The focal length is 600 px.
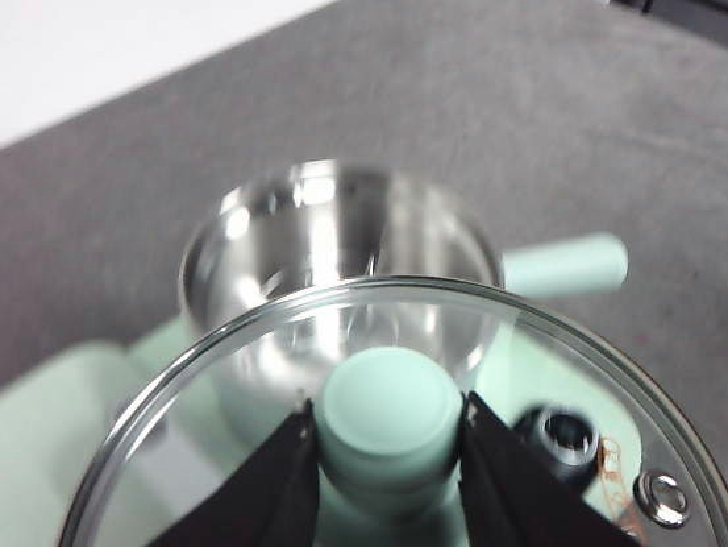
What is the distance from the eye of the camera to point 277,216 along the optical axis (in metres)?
0.334

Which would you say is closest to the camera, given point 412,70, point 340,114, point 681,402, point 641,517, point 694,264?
point 641,517

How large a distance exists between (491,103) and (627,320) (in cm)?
28.5

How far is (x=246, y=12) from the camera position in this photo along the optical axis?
67.7 cm

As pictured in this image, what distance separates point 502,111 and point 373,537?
0.562 meters

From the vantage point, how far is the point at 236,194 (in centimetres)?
31.6

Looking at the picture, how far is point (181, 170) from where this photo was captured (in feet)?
1.777

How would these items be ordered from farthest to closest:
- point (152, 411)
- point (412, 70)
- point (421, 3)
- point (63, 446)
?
point (421, 3), point (412, 70), point (63, 446), point (152, 411)

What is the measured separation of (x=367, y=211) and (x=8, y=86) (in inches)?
15.21

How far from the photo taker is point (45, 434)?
0.962 ft

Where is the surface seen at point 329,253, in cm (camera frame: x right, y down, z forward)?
(-2.0, -1.2, 35.9)

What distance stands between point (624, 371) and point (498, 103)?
0.506 metres

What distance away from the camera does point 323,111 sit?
60.6cm

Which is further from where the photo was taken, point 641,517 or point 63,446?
point 63,446

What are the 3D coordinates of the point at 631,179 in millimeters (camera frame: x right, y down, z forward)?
(250, -87, 551)

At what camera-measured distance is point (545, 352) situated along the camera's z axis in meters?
0.178

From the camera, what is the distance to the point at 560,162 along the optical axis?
1.855ft

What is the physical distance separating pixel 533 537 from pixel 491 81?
0.638 m

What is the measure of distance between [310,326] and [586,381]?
8.7 centimetres

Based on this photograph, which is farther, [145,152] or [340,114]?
[340,114]

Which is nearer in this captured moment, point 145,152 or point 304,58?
point 145,152

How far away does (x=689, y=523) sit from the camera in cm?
14.0

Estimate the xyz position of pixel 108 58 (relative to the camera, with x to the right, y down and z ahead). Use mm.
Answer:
(-246, -207, 591)
